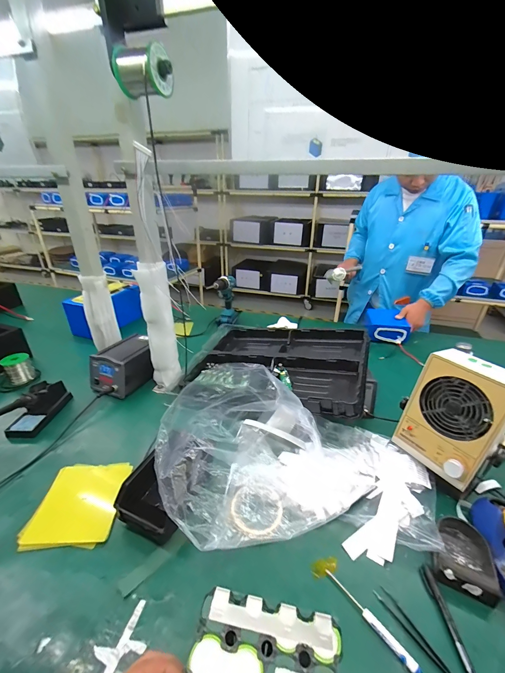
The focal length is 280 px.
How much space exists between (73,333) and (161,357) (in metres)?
0.56

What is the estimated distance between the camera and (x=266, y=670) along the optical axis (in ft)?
0.80

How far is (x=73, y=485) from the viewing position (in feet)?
1.71

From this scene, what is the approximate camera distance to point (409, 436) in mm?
562

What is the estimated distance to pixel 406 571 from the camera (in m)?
0.42

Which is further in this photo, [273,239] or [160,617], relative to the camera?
[273,239]

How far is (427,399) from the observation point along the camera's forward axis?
0.54 meters

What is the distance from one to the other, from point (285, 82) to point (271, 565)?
2.568ft

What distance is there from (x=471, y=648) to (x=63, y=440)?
77.9cm

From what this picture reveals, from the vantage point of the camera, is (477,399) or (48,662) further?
(477,399)

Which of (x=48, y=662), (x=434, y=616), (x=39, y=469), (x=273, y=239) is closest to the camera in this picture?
(x=48, y=662)

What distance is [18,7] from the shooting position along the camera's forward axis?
56.0 cm

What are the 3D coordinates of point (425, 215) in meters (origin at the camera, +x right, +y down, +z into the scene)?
(0.661, -0.463, 1.063)

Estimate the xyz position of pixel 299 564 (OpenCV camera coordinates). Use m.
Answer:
(0.073, 0.352, 0.429)

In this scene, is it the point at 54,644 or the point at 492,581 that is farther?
the point at 492,581

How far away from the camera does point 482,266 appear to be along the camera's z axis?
2072mm

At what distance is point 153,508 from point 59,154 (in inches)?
31.51

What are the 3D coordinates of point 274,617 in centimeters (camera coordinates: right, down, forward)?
(2.2, 27.8, 27.5)

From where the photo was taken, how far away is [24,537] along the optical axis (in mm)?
447

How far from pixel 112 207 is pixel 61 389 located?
5.167 ft

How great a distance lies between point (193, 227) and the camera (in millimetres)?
2299

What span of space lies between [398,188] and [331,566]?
4.171 feet

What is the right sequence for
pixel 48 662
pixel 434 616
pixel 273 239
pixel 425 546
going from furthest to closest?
pixel 273 239
pixel 425 546
pixel 434 616
pixel 48 662
